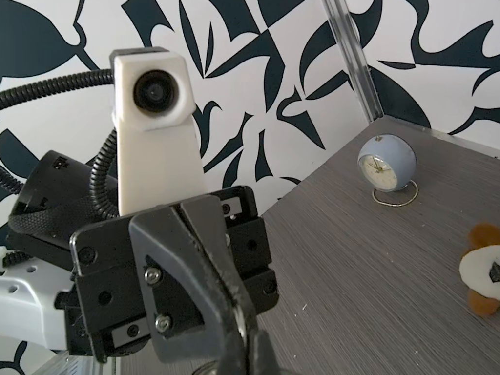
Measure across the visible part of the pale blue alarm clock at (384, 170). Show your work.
True size: about 8.7 cm
Edges: (360, 172), (415, 169)
Size in pixels = sqrt((415 - 360)^2 + (172 - 169)^2) = 55 px
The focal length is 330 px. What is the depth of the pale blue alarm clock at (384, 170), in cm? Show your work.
Distance from the camera = focal length * true size / size in pixels = 330 * 8.7 / 55 = 52.2 cm
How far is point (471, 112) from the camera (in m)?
0.558
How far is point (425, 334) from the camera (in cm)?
39.0
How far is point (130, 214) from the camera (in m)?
0.162
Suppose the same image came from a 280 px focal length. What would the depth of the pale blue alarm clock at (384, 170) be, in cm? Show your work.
Distance from the camera = focal length * true size / size in pixels = 280 * 8.7 / 55 = 44.3 cm
